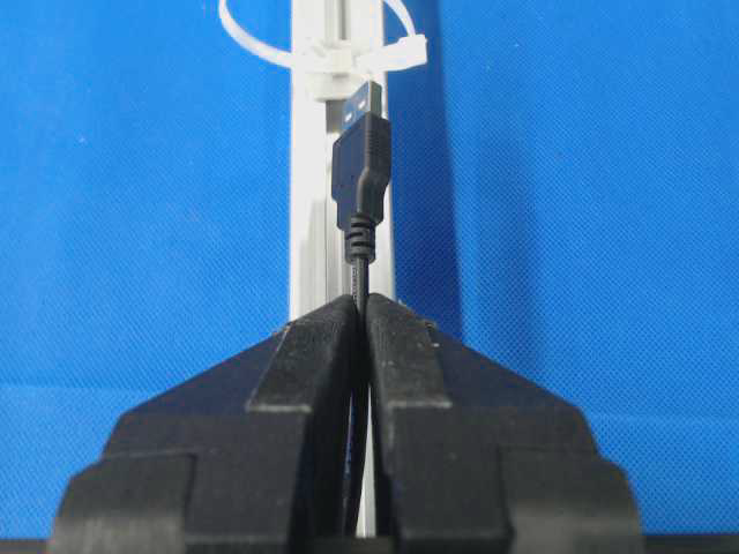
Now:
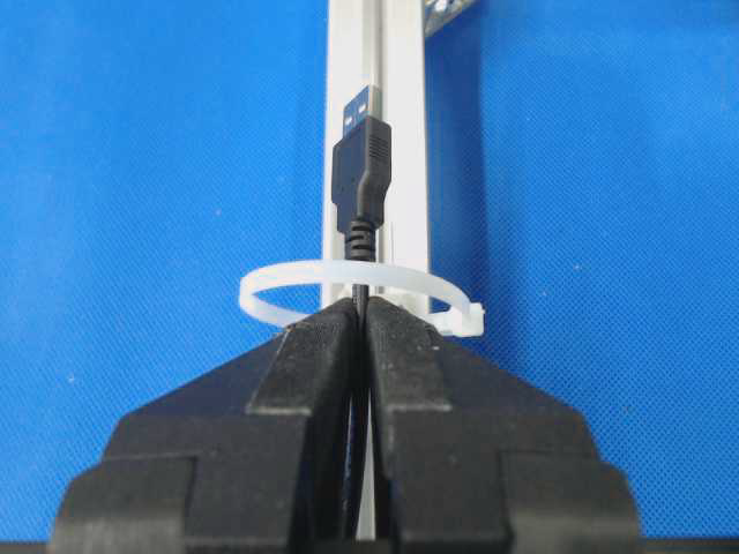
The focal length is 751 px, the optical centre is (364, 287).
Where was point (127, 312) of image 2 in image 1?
[118, 93]
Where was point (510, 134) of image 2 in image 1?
out of view
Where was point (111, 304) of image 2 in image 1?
[104, 87]
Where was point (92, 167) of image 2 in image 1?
out of view
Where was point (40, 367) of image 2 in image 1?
[45, 138]
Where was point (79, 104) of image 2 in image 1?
out of view
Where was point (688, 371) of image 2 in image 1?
[597, 122]
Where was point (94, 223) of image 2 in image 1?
[86, 25]
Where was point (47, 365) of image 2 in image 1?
[51, 135]
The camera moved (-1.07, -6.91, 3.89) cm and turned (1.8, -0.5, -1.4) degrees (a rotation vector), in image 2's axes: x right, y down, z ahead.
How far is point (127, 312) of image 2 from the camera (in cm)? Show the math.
Same point in image 1: (118, 93)
Lens distortion: small
Without the rotation = (118, 93) rotated by (-1.8, 0.5, 1.4) degrees = (132, 113)
Shift in y = 113 - 312 = -199 px
Pixels from centre = 113 - 287 = -174 px
Depth = (focal length * move down - pixels from centre * move ahead) / shift = (751 * (-6.91) - (-174) * 3.89) / (-199) = (-5189.41 - (-676.86)) / (-199) = -4512.55 / (-199) = 22.7 cm
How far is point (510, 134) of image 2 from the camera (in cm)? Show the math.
Same point in image 1: out of view, so can't triangulate
Depth by eye: about 24.8 cm
